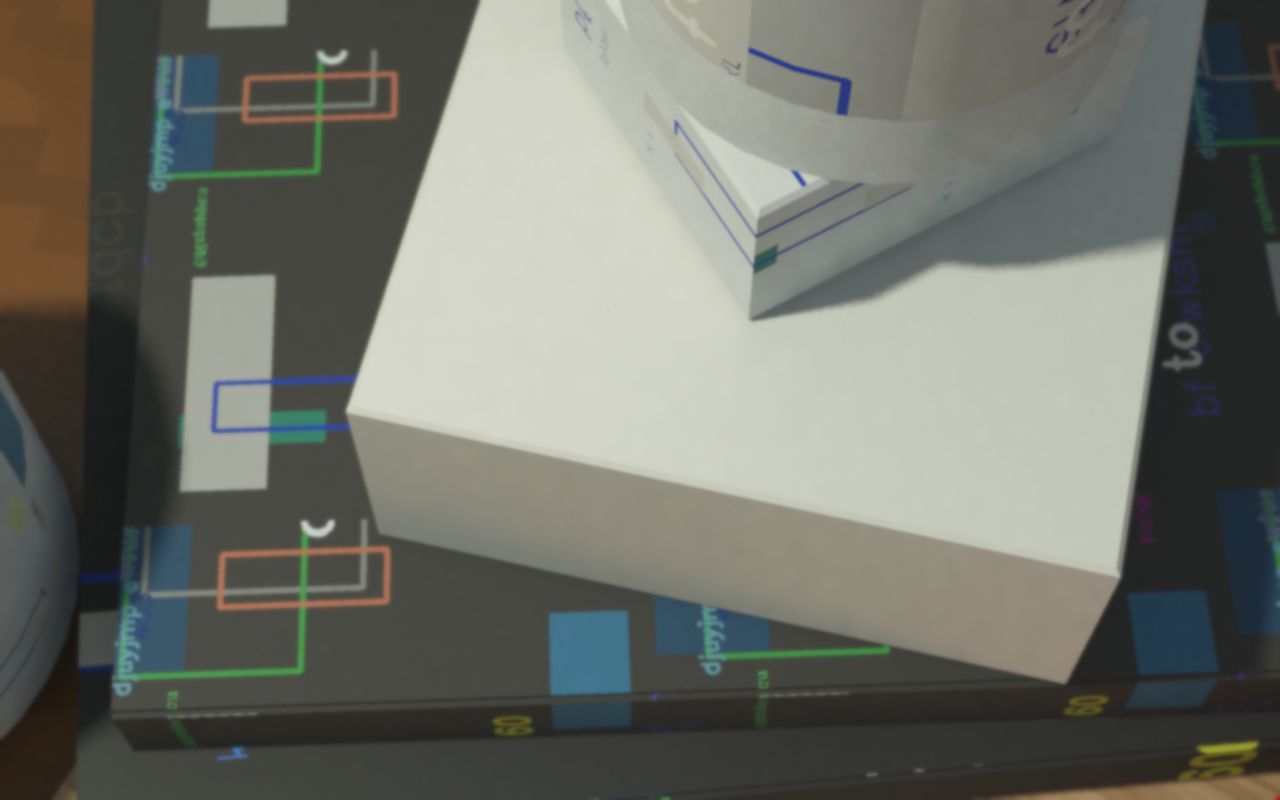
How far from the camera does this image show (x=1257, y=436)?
34.8cm

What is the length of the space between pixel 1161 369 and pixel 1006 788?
7.1 centimetres

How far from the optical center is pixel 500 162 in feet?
1.046

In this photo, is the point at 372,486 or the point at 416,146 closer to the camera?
the point at 372,486

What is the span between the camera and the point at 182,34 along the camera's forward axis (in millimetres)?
382

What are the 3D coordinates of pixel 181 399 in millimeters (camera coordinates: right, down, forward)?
(-73, 0, 351)

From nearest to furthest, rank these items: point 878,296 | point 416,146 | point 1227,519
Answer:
1. point 878,296
2. point 1227,519
3. point 416,146

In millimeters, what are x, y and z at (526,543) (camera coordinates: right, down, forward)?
(-17, 21, 329)

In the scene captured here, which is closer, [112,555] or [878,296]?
[878,296]

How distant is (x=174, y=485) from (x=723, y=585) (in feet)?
0.288

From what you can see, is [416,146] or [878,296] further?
[416,146]

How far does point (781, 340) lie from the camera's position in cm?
30.6

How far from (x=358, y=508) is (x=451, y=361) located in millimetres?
47

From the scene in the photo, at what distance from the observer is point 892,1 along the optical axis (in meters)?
0.249

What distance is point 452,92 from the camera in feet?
1.066

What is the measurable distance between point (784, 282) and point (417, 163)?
0.301 ft

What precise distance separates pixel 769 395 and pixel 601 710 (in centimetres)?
6.1

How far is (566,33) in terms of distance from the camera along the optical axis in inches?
12.68

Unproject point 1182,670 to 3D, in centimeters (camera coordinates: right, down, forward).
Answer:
(8.1, 4.0, 33.1)

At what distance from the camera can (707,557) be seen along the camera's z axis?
0.318 m

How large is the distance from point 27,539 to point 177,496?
0.023 metres

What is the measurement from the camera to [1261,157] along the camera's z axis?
0.371 meters

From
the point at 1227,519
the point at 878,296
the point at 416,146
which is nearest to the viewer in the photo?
the point at 878,296
